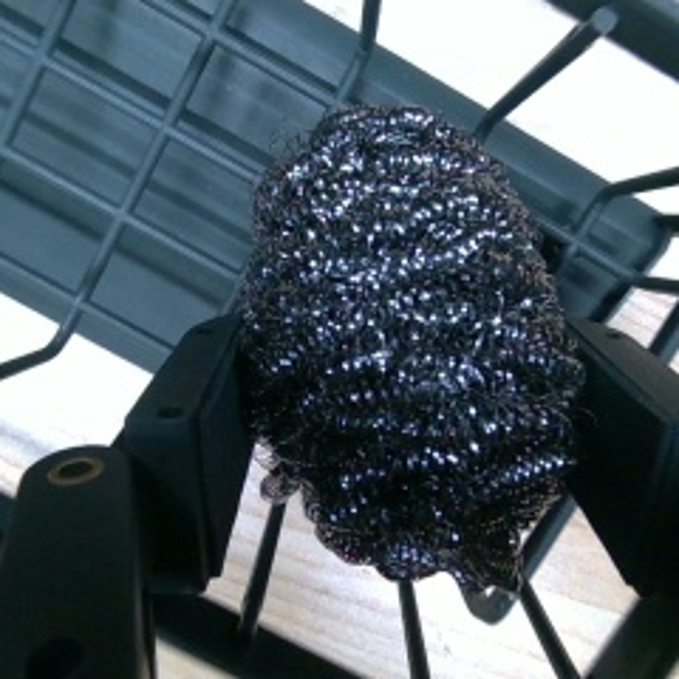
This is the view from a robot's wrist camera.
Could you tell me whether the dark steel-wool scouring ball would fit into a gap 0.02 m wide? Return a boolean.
False
